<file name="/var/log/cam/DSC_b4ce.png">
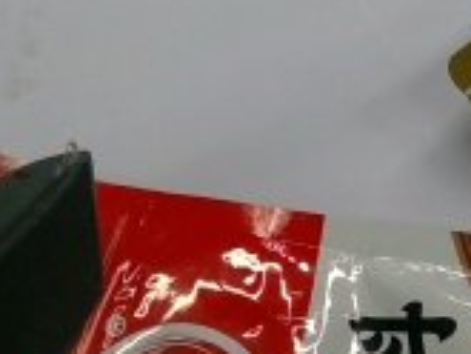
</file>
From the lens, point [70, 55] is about 9.9 inches away.
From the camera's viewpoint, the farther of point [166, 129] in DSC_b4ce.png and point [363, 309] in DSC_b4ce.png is point [166, 129] in DSC_b4ce.png.
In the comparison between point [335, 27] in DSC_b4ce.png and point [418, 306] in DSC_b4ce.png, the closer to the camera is point [418, 306] in DSC_b4ce.png.
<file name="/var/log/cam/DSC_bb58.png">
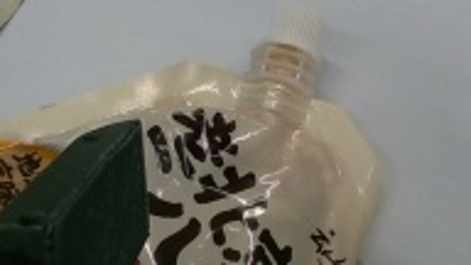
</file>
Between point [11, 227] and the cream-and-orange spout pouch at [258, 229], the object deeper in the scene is the cream-and-orange spout pouch at [258, 229].
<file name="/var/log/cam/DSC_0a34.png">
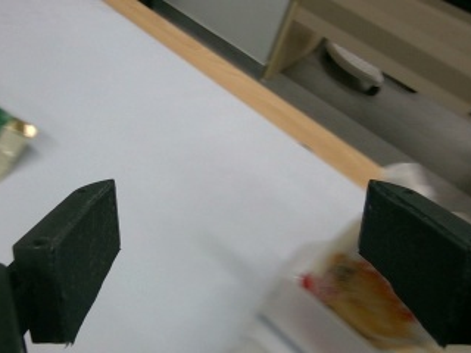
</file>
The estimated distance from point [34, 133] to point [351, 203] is 14.1 inches.
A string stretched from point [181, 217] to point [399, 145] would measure 60.1 inches.
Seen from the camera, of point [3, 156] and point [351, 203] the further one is point [351, 203].
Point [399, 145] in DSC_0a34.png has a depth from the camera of 62.0 inches.
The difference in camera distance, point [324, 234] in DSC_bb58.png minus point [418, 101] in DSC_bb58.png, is -0.9 inches.
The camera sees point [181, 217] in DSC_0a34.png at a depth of 12.2 inches.
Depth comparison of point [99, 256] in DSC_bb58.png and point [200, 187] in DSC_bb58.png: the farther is point [200, 187] in DSC_bb58.png.
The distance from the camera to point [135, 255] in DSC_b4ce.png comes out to 6.9 inches.
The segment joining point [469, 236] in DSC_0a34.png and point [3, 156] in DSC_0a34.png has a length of 13.5 inches.
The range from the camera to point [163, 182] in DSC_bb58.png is 5.9 inches.
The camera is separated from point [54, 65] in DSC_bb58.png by 7.2 inches.
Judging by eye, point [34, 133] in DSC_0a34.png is 12.5 inches from the camera.
